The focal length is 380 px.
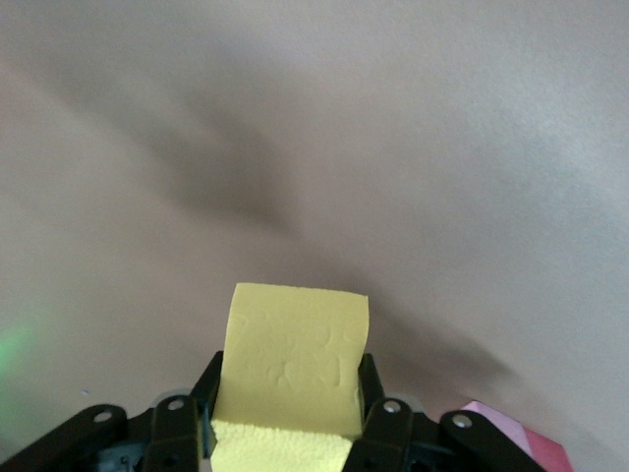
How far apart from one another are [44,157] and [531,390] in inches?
17.52

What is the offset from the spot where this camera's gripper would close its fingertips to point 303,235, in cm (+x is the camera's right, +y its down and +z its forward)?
(0.0, -6.6, 11.9)

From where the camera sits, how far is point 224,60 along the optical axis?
0.224 metres

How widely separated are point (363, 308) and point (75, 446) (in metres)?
0.102

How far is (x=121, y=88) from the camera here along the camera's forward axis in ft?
0.783

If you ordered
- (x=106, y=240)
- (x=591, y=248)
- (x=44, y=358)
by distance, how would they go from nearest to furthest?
(x=591, y=248)
(x=106, y=240)
(x=44, y=358)

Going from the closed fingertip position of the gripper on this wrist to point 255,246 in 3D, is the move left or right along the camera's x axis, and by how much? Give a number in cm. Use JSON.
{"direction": "left", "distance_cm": 3.8}

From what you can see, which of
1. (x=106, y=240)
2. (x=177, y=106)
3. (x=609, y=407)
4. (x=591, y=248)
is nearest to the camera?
(x=177, y=106)

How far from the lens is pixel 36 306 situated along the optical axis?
35.9 centimetres

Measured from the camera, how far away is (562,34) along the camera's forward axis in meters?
0.198

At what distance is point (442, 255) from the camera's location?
279mm

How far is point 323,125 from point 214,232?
118 mm

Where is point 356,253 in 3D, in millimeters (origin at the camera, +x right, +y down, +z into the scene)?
(29, 10, 286)

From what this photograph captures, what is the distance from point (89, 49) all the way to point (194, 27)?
0.226 ft

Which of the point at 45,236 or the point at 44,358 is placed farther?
the point at 44,358

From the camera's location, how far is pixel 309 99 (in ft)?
0.756

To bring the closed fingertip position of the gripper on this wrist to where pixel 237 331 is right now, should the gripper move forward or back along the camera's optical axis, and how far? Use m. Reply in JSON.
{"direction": "back", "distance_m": 0.022}

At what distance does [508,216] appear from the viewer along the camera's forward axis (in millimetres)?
257

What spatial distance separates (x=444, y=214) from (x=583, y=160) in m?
0.087

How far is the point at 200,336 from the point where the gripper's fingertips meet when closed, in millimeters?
218

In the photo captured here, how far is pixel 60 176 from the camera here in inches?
10.97

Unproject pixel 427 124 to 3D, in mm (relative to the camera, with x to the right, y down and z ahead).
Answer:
(66, -70, 231)

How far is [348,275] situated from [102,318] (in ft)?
0.784

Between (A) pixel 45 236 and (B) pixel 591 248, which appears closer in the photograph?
(B) pixel 591 248

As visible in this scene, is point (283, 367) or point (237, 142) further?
point (237, 142)

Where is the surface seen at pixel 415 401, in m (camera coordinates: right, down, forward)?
(0.089, 0.147, 0.344)

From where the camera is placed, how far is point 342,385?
12.9 centimetres
